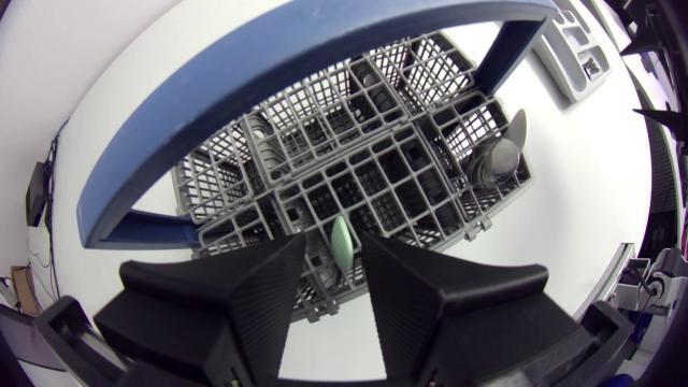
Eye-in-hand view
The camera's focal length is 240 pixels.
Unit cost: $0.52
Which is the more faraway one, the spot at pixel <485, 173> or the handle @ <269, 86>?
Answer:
spot at pixel <485, 173>
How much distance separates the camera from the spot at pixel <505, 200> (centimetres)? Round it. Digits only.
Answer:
12
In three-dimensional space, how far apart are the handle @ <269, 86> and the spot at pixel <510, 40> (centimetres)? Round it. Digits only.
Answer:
12
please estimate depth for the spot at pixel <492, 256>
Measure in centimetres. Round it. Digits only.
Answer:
22
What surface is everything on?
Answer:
A plain white surface, likely a table
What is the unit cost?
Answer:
$0.52
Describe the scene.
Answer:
A gray plastic cutlery basket with a blue handle sits on a white surface, with a few utensils in it. Two black gripper fingers reach in from the bottom, close to a pale green utensil. Part of a light gray tray shows at the upper right.
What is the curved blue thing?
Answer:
It is a handle arching over the gray plastic basket.
